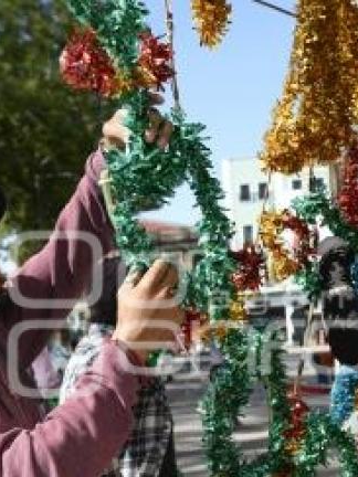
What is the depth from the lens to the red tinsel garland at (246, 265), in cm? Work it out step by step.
Opposite edges: (249, 245), (249, 290)
Actual span parallel to the image plane ≈ 10.4 cm
Span in pixels = 290 - 245 = 45 px
Focal length ≈ 1010 px
Depth = focal length × actual span / span in pixels = 1010 × 10.4 / 45 = 233.4 cm
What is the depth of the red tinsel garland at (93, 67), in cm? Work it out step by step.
Opposite edges: (88, 29), (89, 91)
Actual span parallel to the image plane ≈ 12.6 cm
Span in pixels = √((89 - 88)² + (91 - 29)²) = 62 px
Depth = focal length × actual span / span in pixels = 1010 × 12.6 / 62 = 205.3 cm
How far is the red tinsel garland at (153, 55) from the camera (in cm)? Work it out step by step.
Opposite edges: (149, 29), (156, 88)
Actual span parallel to the image plane ≈ 12.0 cm
Span in pixels = √((156 - 149)² + (88 - 29)²) = 59 px
Depth = focal length × actual span / span in pixels = 1010 × 12.0 / 59 = 205.4 cm
